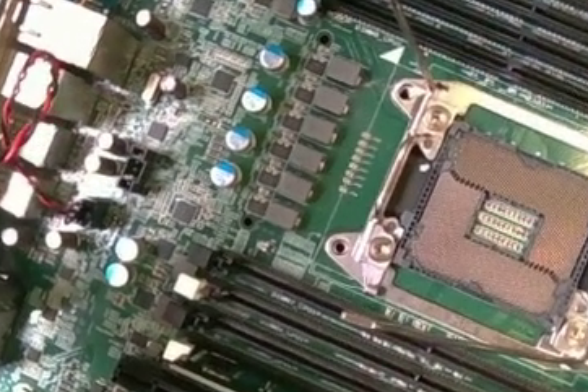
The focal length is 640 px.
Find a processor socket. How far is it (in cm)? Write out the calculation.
Location: (504, 228)
Edges: (479, 295), (534, 158)
Apparent size = √((534 - 479)² + (295 - 158)²) = 148 px
True size ≈ 4.9 cm
Depth = focal length × true size / apparent size = 640 × 4.9 / 148 = 21.2 cm
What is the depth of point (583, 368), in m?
0.210
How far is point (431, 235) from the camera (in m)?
0.213
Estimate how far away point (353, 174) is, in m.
0.215
